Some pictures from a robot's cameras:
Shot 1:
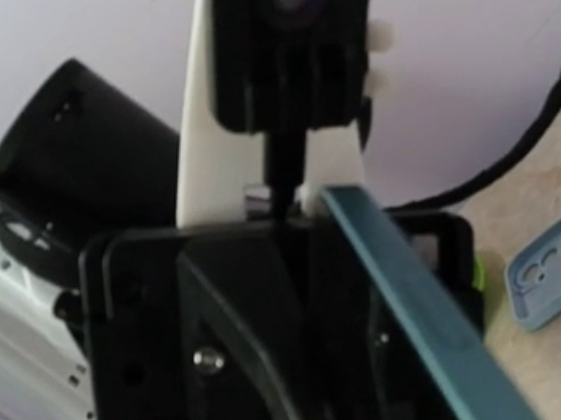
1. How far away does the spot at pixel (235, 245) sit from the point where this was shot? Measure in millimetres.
The camera is 180mm from the spot at pixel (235, 245).
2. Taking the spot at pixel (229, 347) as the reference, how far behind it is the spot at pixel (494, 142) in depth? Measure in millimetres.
About 593mm further away.
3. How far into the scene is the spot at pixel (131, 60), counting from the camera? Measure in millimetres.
It's roughly 716mm from the lens.
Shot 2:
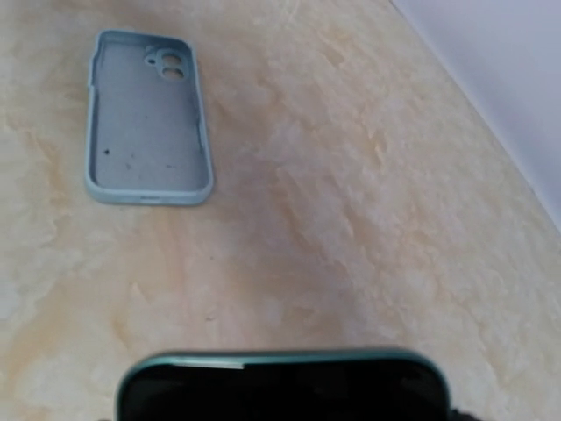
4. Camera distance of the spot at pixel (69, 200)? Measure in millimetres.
235mm.
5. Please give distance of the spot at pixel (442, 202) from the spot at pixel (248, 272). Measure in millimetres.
Roughly 204mm in a straight line.
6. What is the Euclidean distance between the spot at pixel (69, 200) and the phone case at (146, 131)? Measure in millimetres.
About 73mm.
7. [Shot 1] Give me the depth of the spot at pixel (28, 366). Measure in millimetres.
About 502mm.
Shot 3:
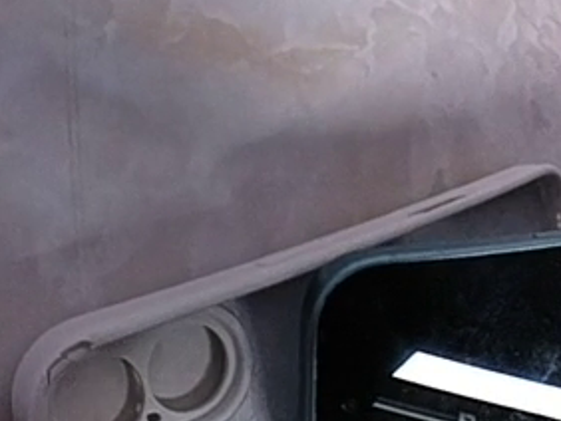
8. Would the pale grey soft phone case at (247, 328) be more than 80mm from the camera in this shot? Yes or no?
Yes.
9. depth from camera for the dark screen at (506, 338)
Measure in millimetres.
The camera is 130mm from the dark screen at (506, 338).
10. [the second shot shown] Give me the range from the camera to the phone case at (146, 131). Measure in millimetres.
Looks like 284mm.
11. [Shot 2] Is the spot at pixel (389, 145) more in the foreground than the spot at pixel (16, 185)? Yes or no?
No.
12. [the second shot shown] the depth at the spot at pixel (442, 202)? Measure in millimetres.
Roughly 376mm.
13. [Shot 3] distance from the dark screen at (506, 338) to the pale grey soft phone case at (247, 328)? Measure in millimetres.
About 50mm apart.
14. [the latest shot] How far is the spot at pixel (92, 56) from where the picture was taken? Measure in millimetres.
118mm, roughly.
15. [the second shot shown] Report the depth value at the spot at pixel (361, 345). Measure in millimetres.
Roughly 263mm.
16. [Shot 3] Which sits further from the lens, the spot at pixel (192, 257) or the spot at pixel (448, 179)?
The spot at pixel (448, 179), I'd say.
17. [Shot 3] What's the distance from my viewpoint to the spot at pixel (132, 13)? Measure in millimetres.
Close to 123mm.
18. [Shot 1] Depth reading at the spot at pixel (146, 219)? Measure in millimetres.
Estimated at 265mm.
